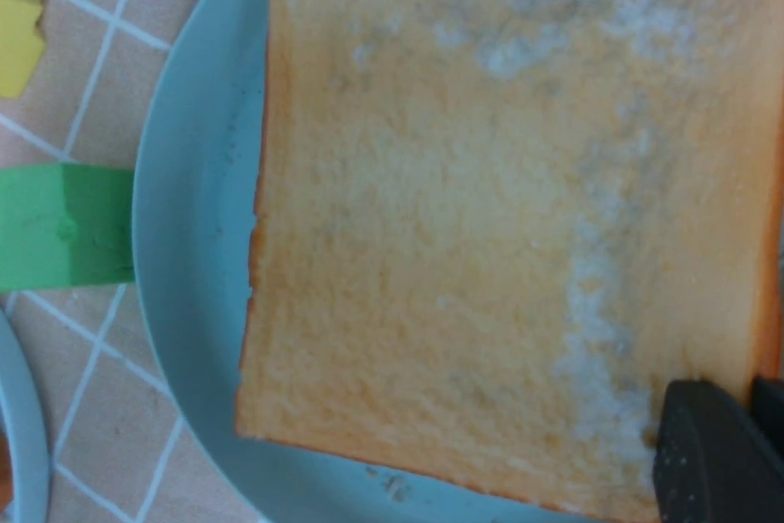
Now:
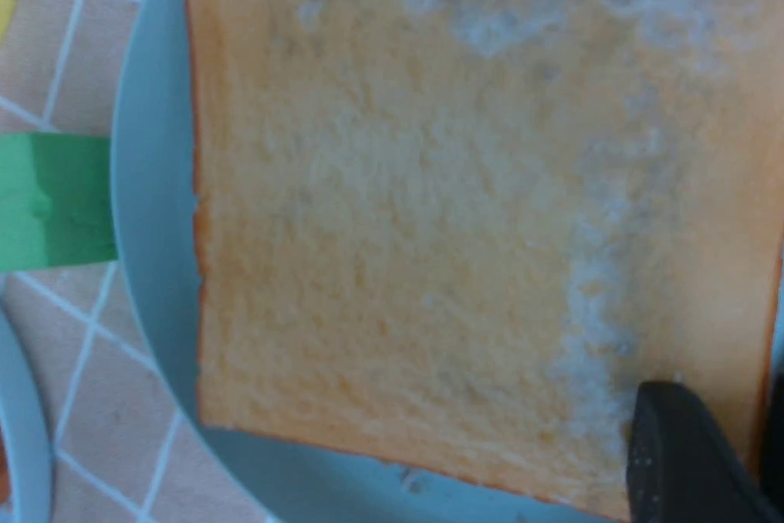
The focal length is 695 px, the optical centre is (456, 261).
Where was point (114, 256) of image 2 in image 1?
[130, 277]
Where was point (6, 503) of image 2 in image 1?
[1, 514]
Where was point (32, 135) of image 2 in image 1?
[63, 165]
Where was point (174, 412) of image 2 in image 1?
[174, 426]
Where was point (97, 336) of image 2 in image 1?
[102, 354]
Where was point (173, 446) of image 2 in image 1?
[169, 459]
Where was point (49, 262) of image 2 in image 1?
[72, 281]
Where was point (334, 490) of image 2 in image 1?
[325, 498]
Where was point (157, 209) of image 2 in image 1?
[172, 236]
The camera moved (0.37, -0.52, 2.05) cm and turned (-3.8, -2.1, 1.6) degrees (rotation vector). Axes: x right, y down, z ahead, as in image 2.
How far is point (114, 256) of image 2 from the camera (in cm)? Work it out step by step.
Same point in image 1: (130, 277)
Lens distortion: small
Corrected for the turn = (130, 277) rotated by (3.8, 2.1, -1.6) degrees = (160, 240)
Disparity in x = 160 - 114 = 46 px
Pixels from centre = 160 - 456 = -296 px
Depth = (focal length × move right - pixels from centre × move ahead) / disparity = (695 × 0.37 - (-296) × 2.05) / 46 = (257.15 - (-606.8)) / 46 = 863.95 / 46 = 18.8 cm
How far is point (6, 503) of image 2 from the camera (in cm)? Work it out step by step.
Same point in image 1: (1, 514)
Lens distortion: small
Corrected for the turn = (1, 514) rotated by (3.8, 2.1, -1.6) degrees = (52, 470)
Disparity in x = 52 - 6 = 46 px
Pixels from centre = 52 - 456 = -404 px
Depth = (focal length × move right - pixels from centre × move ahead) / disparity = (695 × 0.37 - (-404) × 2.05) / 46 = (257.15 - (-828.2)) / 46 = 1085.35 / 46 = 23.6 cm
